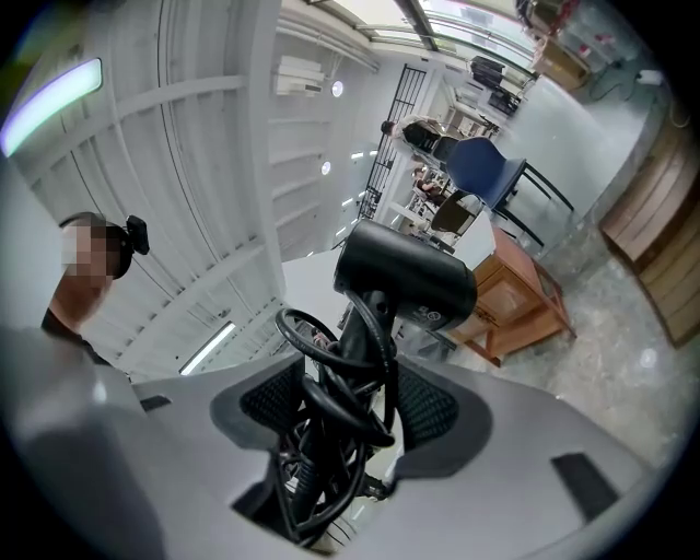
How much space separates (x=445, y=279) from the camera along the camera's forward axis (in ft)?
0.409

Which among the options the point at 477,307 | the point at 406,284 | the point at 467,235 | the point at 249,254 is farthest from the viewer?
the point at 249,254

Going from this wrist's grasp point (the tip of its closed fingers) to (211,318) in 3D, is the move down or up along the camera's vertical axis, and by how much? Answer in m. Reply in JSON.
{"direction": "down", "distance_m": 0.638}

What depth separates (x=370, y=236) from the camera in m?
0.130

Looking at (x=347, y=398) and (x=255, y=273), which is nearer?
(x=347, y=398)

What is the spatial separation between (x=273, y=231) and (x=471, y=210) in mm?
2331

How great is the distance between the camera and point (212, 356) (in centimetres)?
252.2

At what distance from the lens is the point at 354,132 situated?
5317 millimetres

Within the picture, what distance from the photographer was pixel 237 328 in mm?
2884

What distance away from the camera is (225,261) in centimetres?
184.5

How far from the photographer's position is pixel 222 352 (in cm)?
275.0

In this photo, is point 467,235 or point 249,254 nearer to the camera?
point 467,235

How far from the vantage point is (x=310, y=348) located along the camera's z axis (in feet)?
0.321

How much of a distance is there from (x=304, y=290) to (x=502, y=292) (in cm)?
370.6

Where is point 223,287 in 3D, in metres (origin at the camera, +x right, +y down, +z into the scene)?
(-1.914, 0.173, 2.129)

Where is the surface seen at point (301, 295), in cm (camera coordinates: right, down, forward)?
(-112.5, 46.2, 366.4)

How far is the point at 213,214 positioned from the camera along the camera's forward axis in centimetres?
146.0

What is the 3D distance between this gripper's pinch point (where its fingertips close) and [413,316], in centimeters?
7.0

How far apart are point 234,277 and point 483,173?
320.2 cm

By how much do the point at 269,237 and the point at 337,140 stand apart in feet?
17.953

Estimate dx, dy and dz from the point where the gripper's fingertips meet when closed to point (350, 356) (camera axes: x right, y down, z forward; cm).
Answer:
(0.7, 0.3, 0.2)

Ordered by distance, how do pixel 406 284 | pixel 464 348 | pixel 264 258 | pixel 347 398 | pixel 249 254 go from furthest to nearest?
pixel 264 258, pixel 249 254, pixel 464 348, pixel 406 284, pixel 347 398

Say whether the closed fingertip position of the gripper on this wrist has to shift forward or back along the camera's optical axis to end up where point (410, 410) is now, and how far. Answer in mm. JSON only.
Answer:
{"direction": "back", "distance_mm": 25}

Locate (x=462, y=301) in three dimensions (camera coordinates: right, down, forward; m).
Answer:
(0.095, 0.022, 0.124)

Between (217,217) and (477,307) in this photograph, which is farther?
(217,217)

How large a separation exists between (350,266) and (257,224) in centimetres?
229.1

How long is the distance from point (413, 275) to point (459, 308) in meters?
0.052
